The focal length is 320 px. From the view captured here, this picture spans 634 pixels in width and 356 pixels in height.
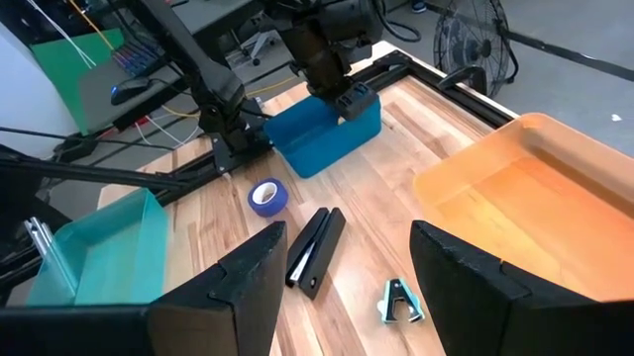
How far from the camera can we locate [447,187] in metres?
0.416

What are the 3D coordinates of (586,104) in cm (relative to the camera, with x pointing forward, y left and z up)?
(149.1, -124.0, 34.9)

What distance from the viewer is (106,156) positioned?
9.263ft

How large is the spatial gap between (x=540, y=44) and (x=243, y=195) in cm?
207.9

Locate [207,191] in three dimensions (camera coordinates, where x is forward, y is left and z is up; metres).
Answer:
(0.616, 0.222, -0.025)

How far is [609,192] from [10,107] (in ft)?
12.252

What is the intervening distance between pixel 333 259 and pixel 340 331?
0.304ft

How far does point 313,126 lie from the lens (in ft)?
2.021

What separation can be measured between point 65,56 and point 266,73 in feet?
6.007

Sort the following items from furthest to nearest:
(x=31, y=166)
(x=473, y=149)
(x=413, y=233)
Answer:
(x=31, y=166)
(x=473, y=149)
(x=413, y=233)

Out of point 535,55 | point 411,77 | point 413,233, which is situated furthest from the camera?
point 535,55

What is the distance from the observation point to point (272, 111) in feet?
2.419

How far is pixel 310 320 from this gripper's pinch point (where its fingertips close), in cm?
31.2

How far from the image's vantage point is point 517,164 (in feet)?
1.407

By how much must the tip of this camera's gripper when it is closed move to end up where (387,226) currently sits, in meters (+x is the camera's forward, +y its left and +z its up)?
(0.324, -0.077, -0.047)

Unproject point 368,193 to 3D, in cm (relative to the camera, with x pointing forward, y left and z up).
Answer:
(48.4, -6.8, -2.2)

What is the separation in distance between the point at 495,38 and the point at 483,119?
1.387 meters

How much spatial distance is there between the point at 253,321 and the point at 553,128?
17.14 inches

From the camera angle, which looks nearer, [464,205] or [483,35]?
[464,205]

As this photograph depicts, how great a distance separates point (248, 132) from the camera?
0.634 metres

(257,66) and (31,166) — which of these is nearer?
(31,166)

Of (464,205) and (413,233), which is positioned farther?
(464,205)

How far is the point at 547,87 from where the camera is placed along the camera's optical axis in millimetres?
1645

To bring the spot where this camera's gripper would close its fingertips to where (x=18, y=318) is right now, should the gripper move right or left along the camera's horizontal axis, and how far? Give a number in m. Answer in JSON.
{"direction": "left", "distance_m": 0.044}

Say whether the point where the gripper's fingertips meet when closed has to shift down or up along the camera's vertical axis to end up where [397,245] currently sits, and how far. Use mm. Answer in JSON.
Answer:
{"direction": "down", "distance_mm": 67}

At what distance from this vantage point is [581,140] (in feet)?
1.166

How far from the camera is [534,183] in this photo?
0.402 meters
